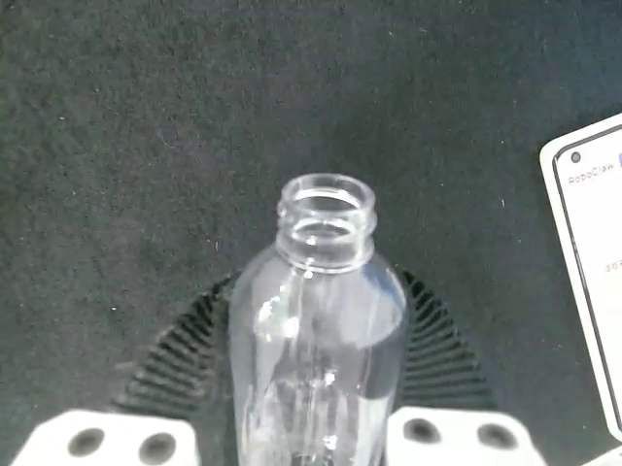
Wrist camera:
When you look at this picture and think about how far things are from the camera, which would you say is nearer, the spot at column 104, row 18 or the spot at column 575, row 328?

The spot at column 104, row 18.

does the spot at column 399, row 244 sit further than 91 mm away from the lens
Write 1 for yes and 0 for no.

1

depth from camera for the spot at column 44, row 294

187 mm.

